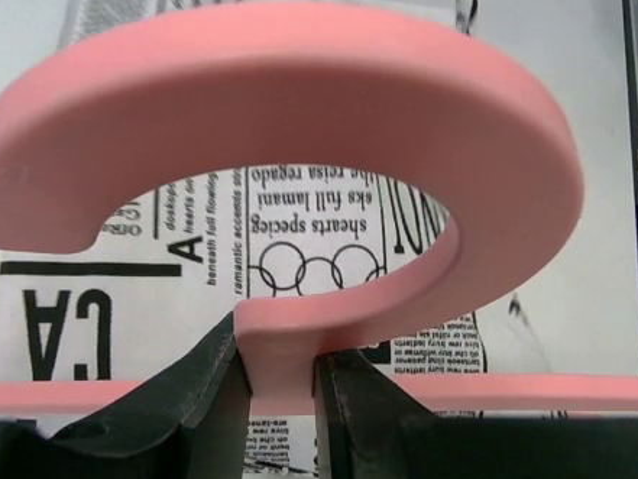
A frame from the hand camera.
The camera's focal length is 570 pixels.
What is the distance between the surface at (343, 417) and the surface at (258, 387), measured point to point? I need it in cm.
roughly 5.6 centimeters
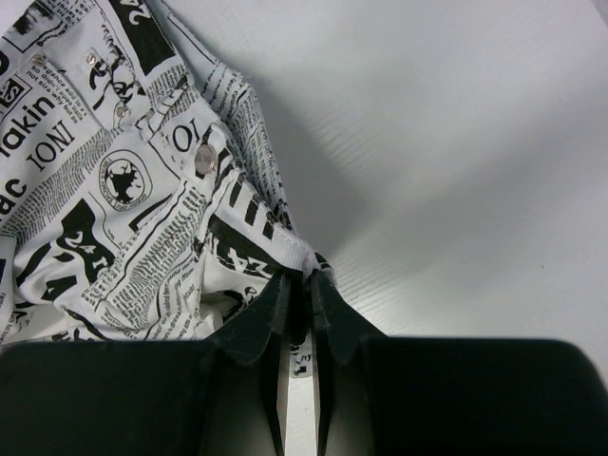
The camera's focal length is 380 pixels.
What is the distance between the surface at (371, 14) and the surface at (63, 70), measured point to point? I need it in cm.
roughly 22.7 centimeters
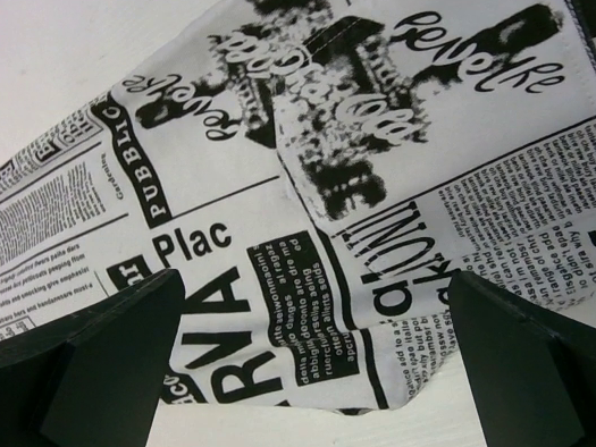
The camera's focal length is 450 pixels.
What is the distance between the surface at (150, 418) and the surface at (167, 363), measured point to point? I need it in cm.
roughly 1.7 centimeters
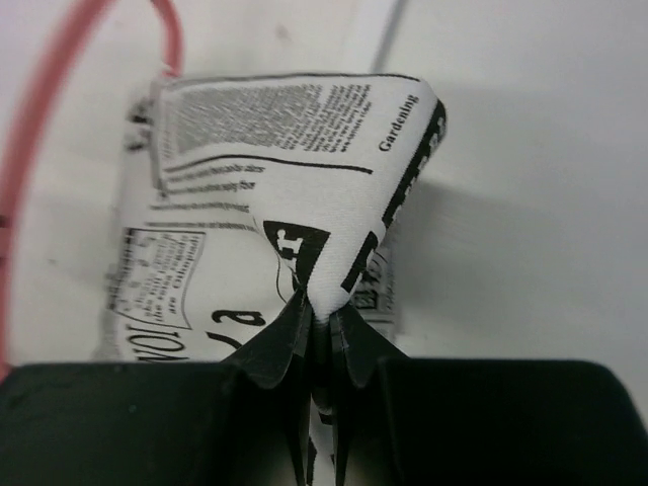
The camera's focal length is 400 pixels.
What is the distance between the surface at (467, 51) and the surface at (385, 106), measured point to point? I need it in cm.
roughly 18.8 centimeters
